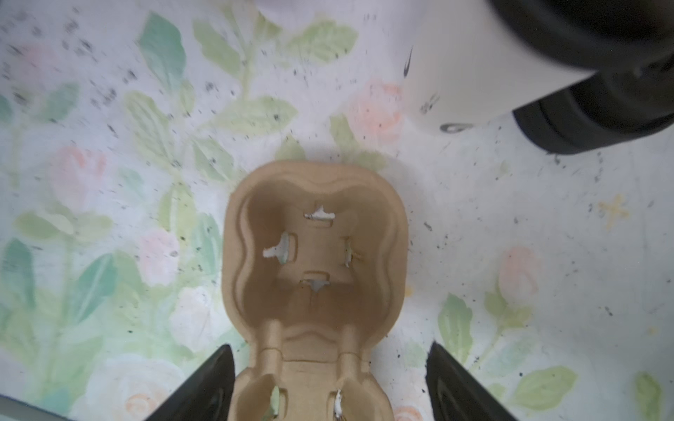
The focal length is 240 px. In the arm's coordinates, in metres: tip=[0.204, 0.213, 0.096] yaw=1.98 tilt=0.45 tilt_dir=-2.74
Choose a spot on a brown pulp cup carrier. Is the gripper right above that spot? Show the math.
Brown pulp cup carrier: at (314, 256)
Where the gripper would land: (327, 302)
Error right in the picture ≈ -0.009 m
Error up in the picture ≈ 0.026 m
Picture right, in the arm's axes = (cos(yaw), sin(yaw)) = (cos(1.98), sin(1.98)) = (-0.398, 0.917)
Picture up, in the arm's axes = (-sin(yaw), cos(yaw)) = (-0.917, -0.398)
Move = error right * picture right + error up * picture up = -0.009 * (-0.398, 0.917) + 0.026 * (-0.917, -0.398) = (-0.020, -0.019) m
Goal = tip + move = (0.204, 0.213) + (-0.020, -0.019) = (0.184, 0.194) m
Length of the move = sqrt((-0.020)^2 + (-0.019)^2) = 0.028 m
Lined up (within 0.02 m)? 0.028 >= 0.02, so no
